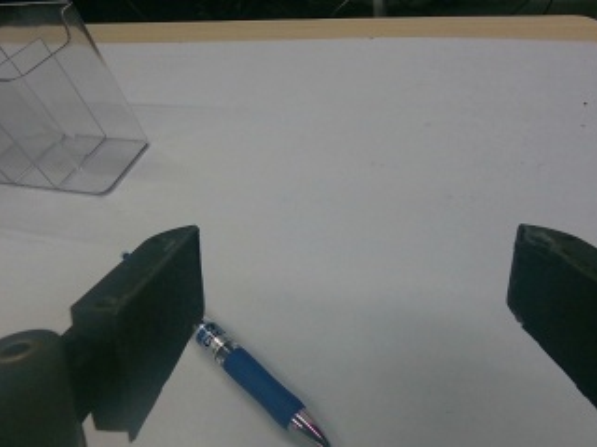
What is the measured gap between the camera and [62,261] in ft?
0.789

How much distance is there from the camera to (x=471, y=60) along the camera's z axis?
1.002 ft

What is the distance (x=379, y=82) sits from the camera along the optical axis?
0.306 meters

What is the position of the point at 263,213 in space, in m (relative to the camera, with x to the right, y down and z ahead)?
(-0.020, -0.006, 0.237)

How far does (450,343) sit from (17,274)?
23.7 cm

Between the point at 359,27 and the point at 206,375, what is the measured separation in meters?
0.379

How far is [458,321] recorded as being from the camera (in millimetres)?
173

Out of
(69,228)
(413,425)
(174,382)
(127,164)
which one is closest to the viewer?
(413,425)

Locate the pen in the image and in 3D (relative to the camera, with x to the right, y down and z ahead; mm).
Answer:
[256, 382], at (-16, 63, 162)

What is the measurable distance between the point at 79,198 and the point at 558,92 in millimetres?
330

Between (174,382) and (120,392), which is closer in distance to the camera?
(120,392)

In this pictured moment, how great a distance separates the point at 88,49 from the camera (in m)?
0.244

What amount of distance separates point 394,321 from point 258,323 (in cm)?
6.2

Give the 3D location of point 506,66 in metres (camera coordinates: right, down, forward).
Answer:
(0.155, -0.117, 0.293)

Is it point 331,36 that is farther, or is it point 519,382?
point 331,36

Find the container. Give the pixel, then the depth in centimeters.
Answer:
[25,103], 22.5 centimeters

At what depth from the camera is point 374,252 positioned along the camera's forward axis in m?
0.205

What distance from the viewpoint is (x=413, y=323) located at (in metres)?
0.176

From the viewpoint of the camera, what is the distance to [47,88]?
0.226 meters
